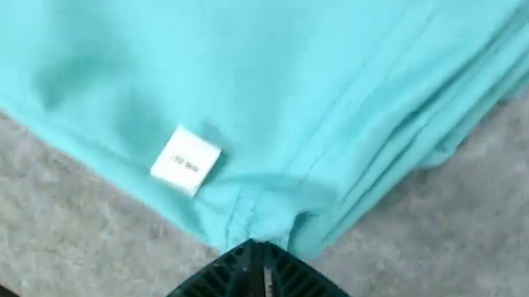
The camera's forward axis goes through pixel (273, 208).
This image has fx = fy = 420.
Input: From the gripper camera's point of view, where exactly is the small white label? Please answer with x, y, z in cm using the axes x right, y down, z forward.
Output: (-3.2, -1.8, 15.2)
